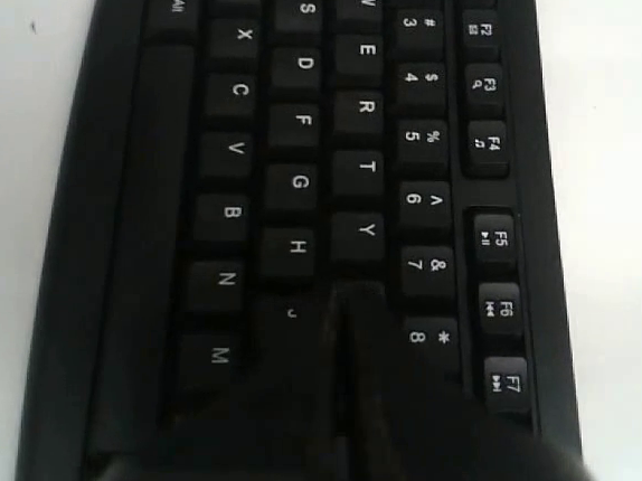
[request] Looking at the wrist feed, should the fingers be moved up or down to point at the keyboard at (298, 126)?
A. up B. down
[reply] A.
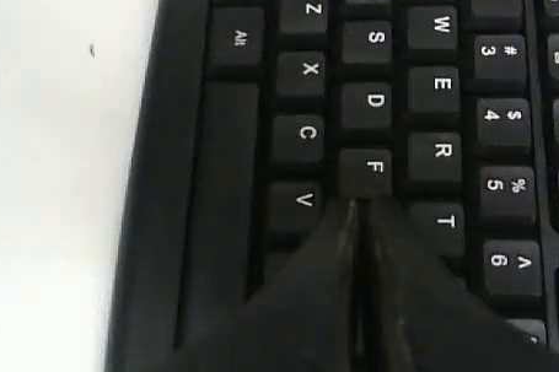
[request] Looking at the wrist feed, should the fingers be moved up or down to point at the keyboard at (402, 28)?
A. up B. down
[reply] A.
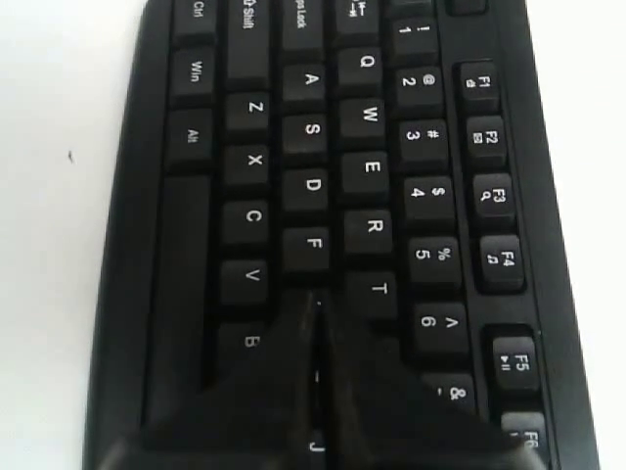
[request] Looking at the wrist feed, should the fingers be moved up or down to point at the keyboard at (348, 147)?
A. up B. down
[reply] A.
